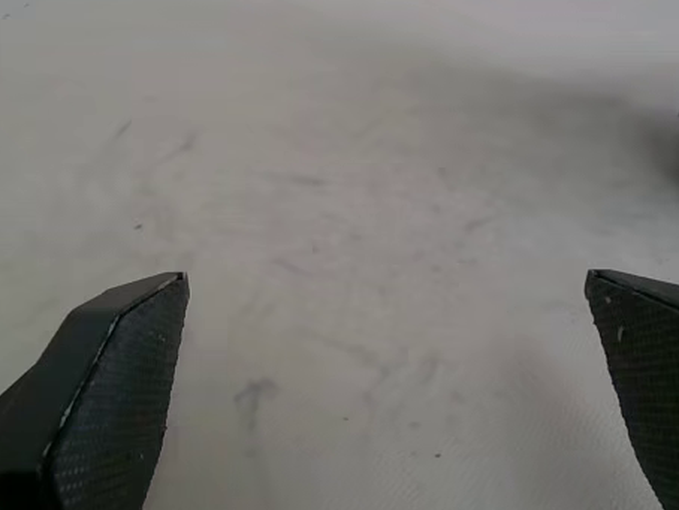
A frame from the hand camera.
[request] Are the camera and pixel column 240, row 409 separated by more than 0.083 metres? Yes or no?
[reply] Yes.
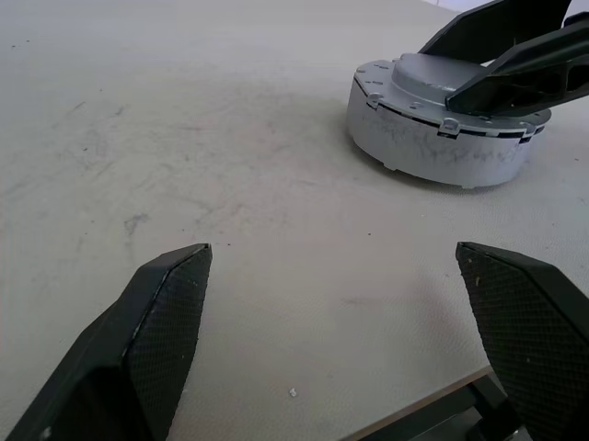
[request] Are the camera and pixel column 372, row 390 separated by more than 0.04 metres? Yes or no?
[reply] Yes.
